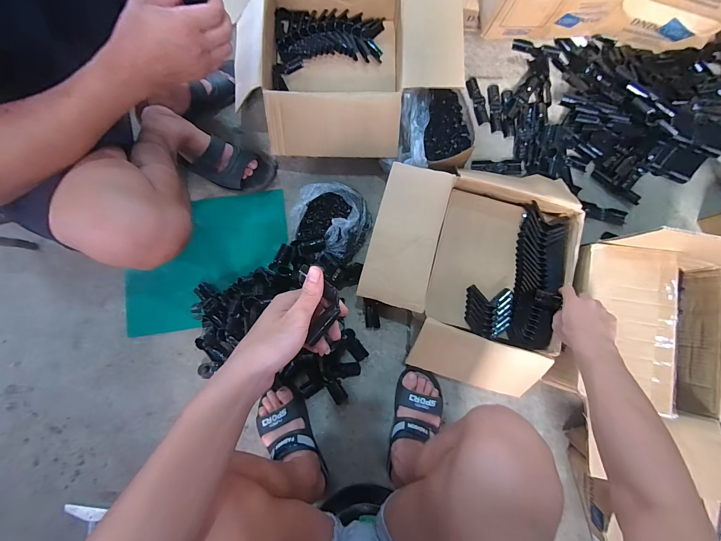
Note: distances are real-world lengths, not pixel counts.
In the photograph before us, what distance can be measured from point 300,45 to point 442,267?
64.8 centimetres

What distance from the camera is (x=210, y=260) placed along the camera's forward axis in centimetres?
74.9

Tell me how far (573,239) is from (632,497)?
464 mm

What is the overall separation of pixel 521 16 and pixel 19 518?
1.565 metres

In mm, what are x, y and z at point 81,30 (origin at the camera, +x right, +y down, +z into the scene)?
(-470, -404, 518)

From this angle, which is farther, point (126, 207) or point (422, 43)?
point (422, 43)

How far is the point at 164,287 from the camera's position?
743 mm

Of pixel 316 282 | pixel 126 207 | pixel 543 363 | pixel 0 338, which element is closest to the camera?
pixel 316 282

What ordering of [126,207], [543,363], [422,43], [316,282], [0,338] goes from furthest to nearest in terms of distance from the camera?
[0,338] > [422,43] > [543,363] > [126,207] > [316,282]

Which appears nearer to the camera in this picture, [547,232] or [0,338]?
[547,232]

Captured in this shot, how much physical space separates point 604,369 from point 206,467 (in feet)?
1.700

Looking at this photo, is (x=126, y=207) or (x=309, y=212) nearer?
(x=126, y=207)

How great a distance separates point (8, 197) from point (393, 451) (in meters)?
0.740

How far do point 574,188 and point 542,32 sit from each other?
37.6 cm

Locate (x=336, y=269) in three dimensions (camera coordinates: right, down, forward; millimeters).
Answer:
(-54, -3, 691)

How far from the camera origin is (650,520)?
1.025 feet

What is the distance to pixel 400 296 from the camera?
24.53 inches

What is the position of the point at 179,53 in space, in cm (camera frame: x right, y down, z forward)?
(-22.6, -27.0, 38.4)

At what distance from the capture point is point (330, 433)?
2.328ft

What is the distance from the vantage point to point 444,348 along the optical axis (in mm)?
637

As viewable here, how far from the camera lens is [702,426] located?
0.586 metres

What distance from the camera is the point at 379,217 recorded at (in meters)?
0.649

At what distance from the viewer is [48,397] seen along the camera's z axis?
2.314 feet
